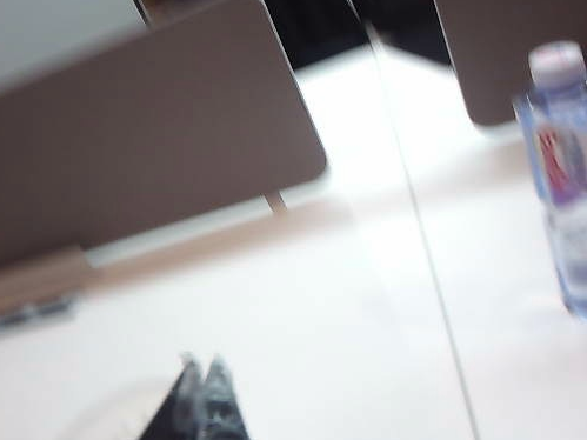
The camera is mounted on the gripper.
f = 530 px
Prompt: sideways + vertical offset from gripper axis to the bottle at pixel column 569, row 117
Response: right: 21.5 cm, down: 8.1 cm

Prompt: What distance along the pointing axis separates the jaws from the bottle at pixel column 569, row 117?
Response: around 26.7 cm

